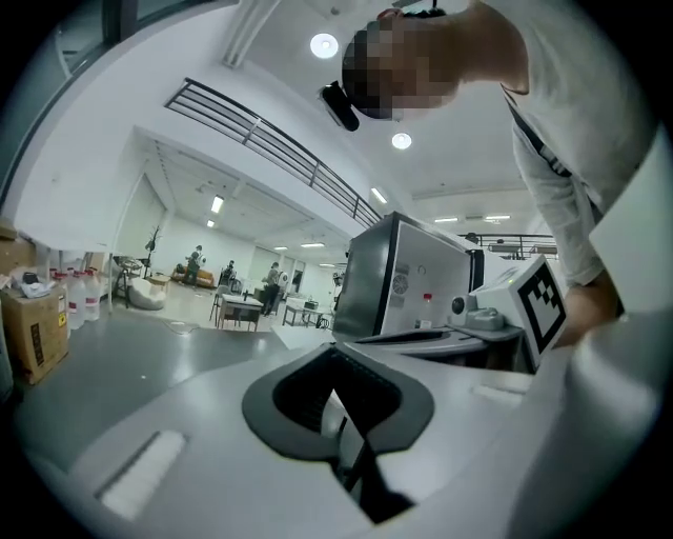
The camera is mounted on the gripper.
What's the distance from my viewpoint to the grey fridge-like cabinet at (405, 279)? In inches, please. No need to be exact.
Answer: 27
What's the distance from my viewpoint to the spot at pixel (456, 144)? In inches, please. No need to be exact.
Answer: 135
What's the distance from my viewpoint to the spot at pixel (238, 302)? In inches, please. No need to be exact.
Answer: 88
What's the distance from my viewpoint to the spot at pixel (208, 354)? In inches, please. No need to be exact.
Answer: 53
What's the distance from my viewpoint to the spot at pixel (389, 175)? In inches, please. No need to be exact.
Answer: 218
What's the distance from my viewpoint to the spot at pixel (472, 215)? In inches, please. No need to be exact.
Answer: 239
